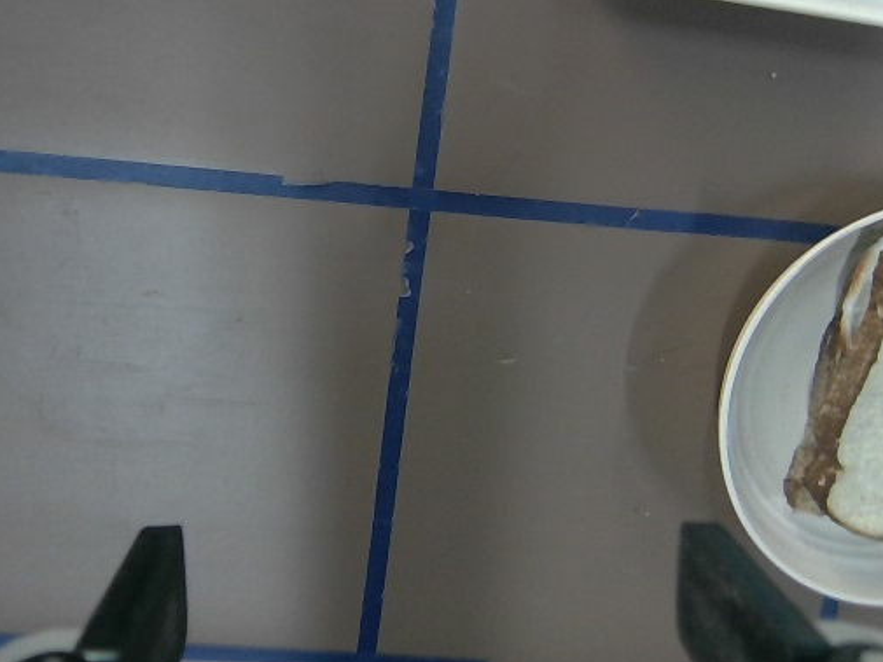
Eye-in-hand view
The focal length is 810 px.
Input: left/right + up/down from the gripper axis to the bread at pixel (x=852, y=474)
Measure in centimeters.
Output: The alignment correction needed for the bread at pixel (x=852, y=474) in gripper coordinates is 21.7 cm right and 6.8 cm down.
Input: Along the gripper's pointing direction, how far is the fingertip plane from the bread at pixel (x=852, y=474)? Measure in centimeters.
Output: The approach-axis offset between the TCP and the bread at pixel (x=852, y=474) is 21.0 cm.
